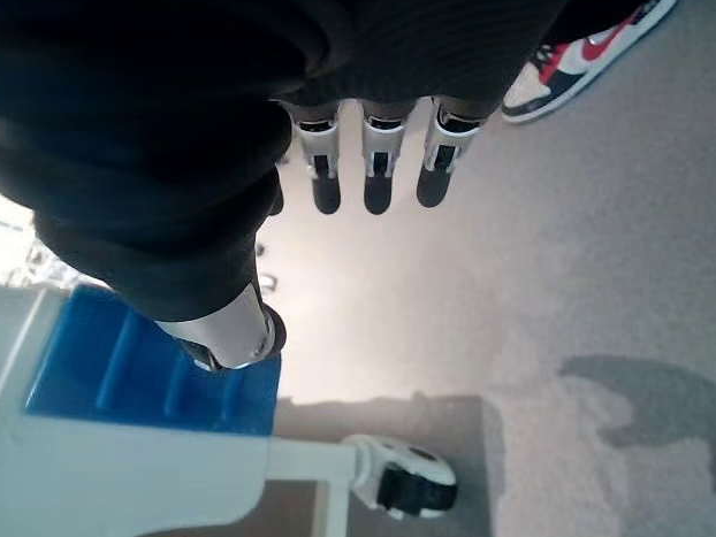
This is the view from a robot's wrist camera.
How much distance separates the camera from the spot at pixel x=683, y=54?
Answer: 458 mm
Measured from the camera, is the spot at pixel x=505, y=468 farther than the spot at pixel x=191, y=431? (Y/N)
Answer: Y
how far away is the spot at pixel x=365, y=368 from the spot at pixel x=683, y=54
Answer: 621 mm
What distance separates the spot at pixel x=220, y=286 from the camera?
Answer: 67 mm
